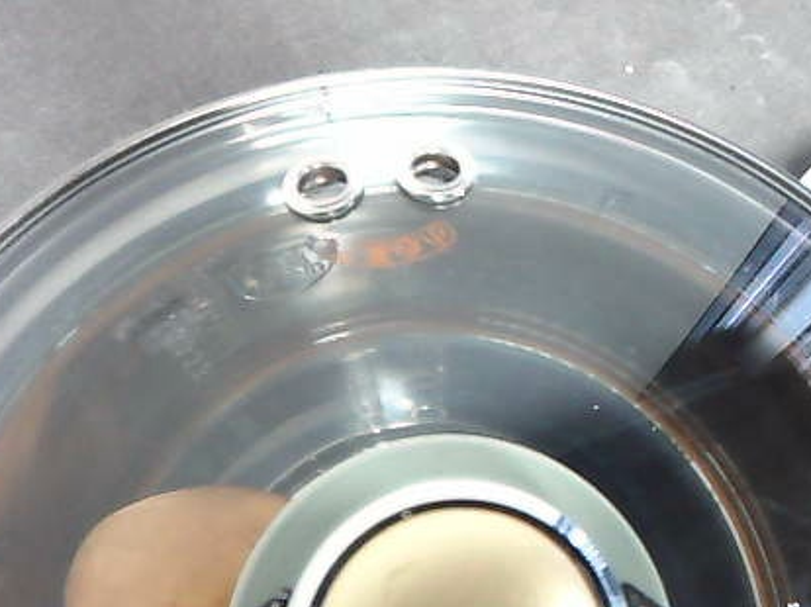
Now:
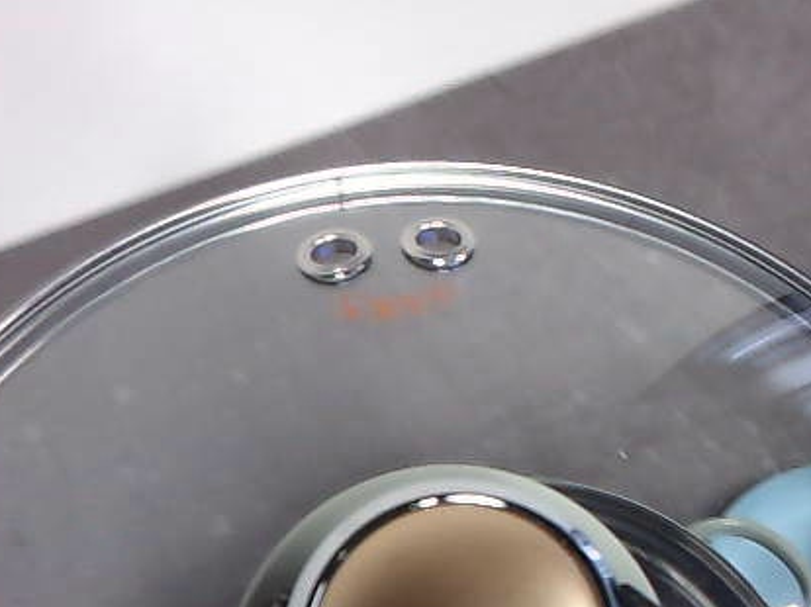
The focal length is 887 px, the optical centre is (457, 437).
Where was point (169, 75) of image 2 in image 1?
out of view
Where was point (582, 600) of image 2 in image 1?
moved
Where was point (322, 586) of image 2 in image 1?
moved
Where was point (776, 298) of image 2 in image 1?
moved
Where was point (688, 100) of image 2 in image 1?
out of view
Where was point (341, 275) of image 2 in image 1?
moved
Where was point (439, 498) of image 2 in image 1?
moved
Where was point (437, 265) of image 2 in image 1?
moved
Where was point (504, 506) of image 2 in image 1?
moved
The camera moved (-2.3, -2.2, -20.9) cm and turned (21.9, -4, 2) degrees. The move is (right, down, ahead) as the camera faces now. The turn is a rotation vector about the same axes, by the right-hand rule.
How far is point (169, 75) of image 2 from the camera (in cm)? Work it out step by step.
In image 1: out of view, so can't triangulate
Depth ≈ 67.6 cm
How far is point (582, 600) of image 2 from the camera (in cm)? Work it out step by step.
In image 1: it moved, so can't triangulate
Depth ≈ 10.9 cm
